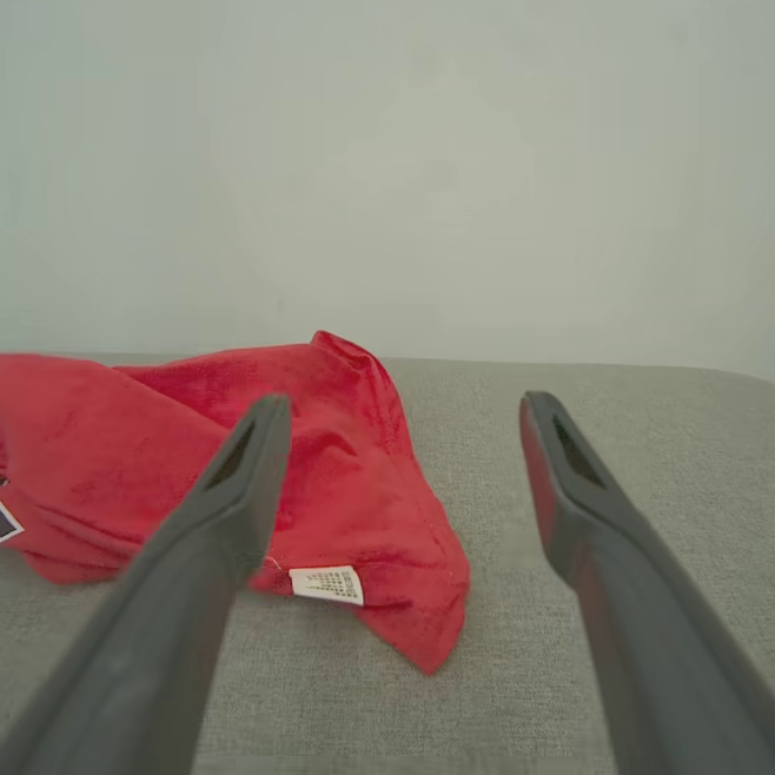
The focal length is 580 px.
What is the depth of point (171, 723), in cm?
6.3
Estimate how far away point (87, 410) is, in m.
0.248
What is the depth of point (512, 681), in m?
0.227
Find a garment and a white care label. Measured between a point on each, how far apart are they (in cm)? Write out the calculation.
Garment: at (44, 449), depth ≈ 23.9 cm
White care label: at (332, 582), depth ≈ 22.5 cm
Gap across the image ≈ 13.3 cm
Depth gap = 23.9 − 22.5 = 1.4 cm
Total distance = √(gap across the image² + depth gap²) = √(13.3² + 1.4²) = 13.4 cm
